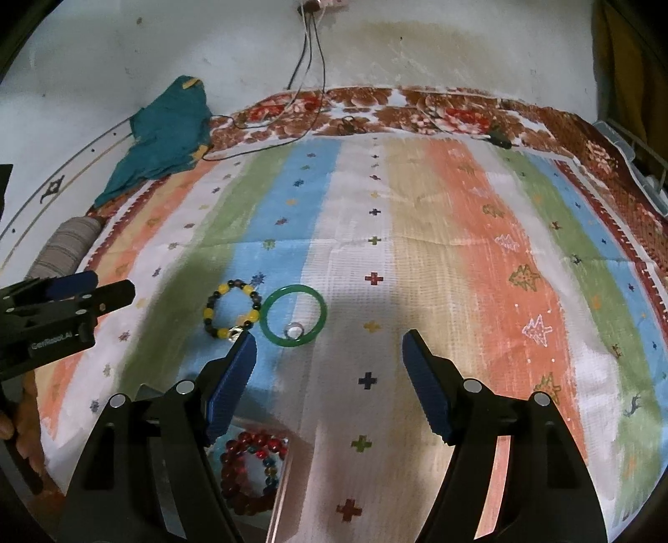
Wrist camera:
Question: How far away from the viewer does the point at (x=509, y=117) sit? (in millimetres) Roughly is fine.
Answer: 559

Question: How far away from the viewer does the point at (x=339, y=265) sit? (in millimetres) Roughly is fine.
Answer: 304

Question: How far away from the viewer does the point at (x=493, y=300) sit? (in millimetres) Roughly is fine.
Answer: 242

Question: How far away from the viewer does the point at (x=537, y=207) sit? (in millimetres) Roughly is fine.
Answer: 343

